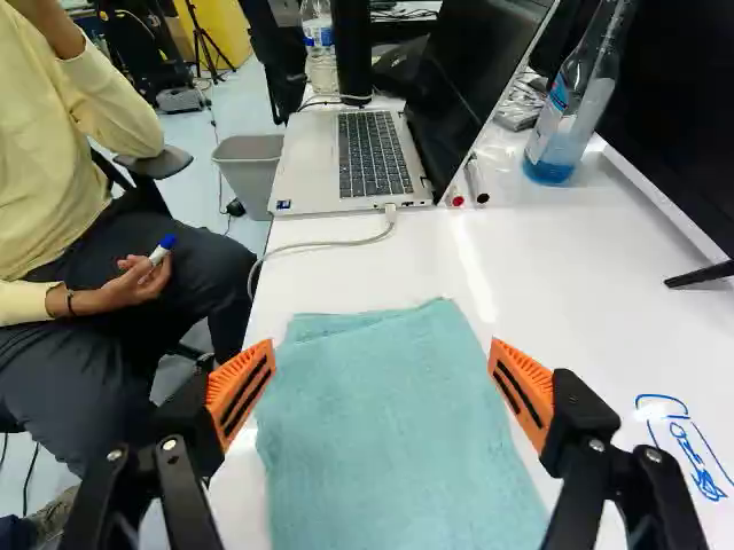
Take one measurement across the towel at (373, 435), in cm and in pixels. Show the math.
True span ≈ 18.3 cm
Endpoints: (257, 448), (508, 422)
Span in the image = √((508 - 257)² + (448 - 422)²) = 252 px
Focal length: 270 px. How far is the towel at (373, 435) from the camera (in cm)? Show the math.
Distance = focal length × true span / span in the image = 270 × 18.3 / 252 = 19.6 cm
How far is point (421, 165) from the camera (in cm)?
42.2
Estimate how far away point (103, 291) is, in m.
0.453
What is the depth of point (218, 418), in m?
0.120
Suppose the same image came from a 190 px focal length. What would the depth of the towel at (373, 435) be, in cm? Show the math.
Distance = focal length × true span / span in the image = 190 × 18.3 / 252 = 13.8 cm
